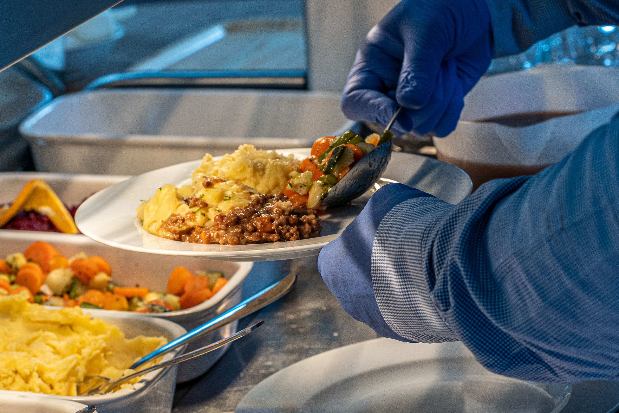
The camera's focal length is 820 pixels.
Q: distance from the blue nitrile glove at (x=358, y=259) to the serving spoon at (x=111, y=384)?
A: Around 226 millimeters, point to point.
Q: Which of the blue nitrile glove at (x=358, y=259) or the serving spoon at (x=111, y=384) is the shorter distance from the camera?
A: The blue nitrile glove is in front.
Q: Longest visible extent of the white serving dish at (x=131, y=234)?
A: Estimated 288 millimeters.
